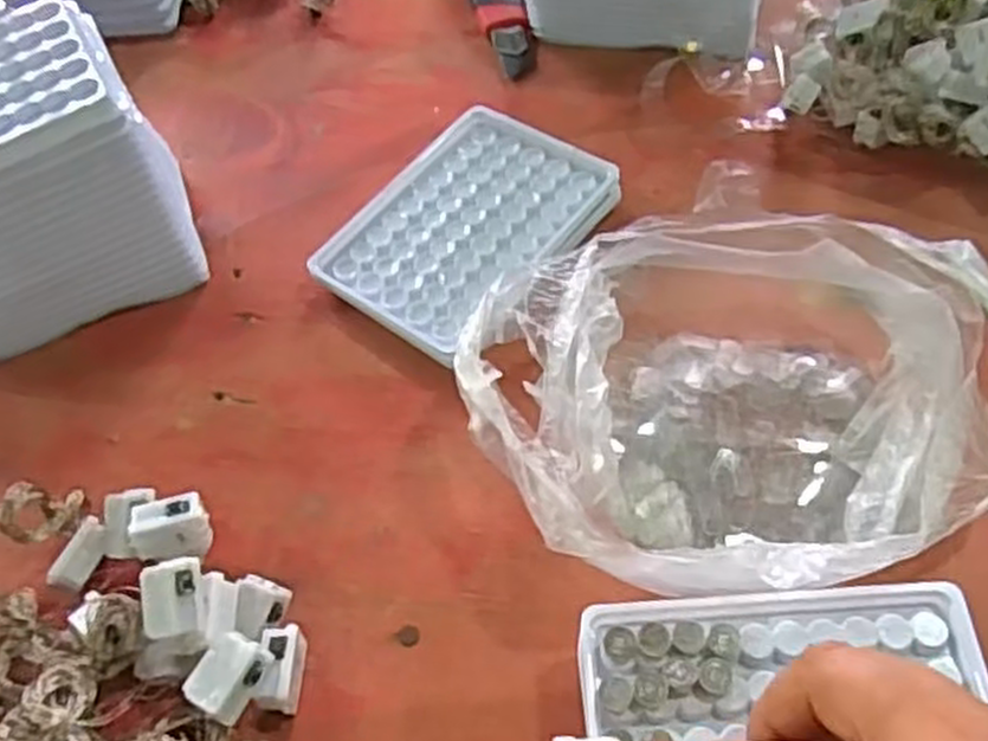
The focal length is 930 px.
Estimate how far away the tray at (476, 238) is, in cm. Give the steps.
Edge pixels: (375, 321), (564, 141)
Real size ≈ 12.7 cm
Size in pixels = √((564 - 375)² + (321 - 141)²) = 261 px
Distance from the camera = focal length · real size / size in pixels = 930 · 12.7 / 261 = 45.3 cm
